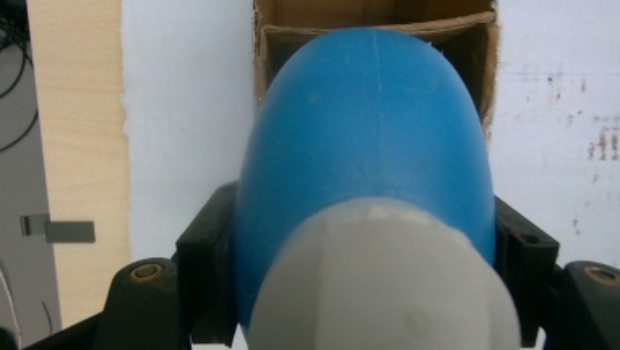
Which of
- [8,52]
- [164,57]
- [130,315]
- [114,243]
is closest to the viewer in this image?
[130,315]

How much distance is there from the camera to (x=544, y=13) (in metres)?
0.297

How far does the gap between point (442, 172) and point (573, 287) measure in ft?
0.104

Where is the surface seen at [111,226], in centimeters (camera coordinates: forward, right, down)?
(33.2, -18.7, 4.8)

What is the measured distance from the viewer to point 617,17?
0.967 feet

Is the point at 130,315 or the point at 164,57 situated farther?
the point at 164,57

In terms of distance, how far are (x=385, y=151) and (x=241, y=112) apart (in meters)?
0.253

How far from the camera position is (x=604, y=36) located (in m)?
0.297

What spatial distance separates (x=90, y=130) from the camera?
0.318 m

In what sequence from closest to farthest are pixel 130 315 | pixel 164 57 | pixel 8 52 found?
pixel 130 315
pixel 164 57
pixel 8 52

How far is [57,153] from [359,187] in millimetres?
351

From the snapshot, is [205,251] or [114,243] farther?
[114,243]

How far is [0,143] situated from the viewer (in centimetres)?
109.1

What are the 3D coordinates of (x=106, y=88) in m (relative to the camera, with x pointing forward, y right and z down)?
(0.311, -0.178, -0.076)

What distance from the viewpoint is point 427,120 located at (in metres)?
0.074

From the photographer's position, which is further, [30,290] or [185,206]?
[30,290]

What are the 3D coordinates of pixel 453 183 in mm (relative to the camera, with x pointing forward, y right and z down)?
(73, 30, 2)

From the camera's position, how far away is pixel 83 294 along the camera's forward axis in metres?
0.343

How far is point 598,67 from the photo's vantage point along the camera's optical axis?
0.300m

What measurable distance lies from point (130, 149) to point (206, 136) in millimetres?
69

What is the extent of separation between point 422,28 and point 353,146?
0.099 meters

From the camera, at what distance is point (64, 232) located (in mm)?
332

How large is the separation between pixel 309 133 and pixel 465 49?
11.5 centimetres
